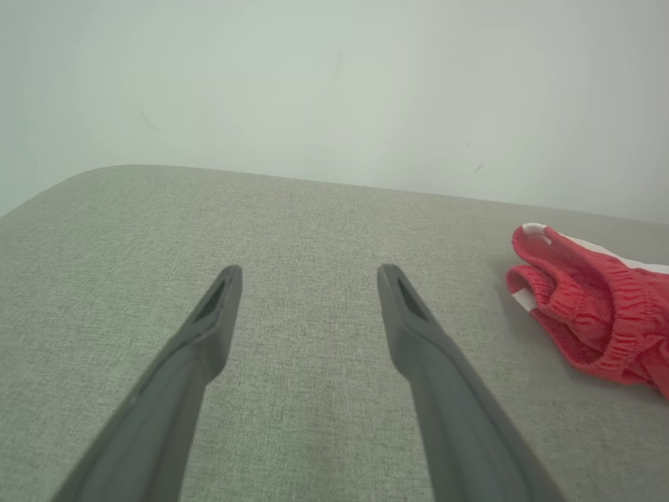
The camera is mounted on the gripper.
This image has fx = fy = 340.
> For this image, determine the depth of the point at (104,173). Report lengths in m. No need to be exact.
0.42
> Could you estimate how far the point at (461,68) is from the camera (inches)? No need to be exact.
22
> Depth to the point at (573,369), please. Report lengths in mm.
228
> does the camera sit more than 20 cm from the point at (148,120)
yes
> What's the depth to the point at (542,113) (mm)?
590
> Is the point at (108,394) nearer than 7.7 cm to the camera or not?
no
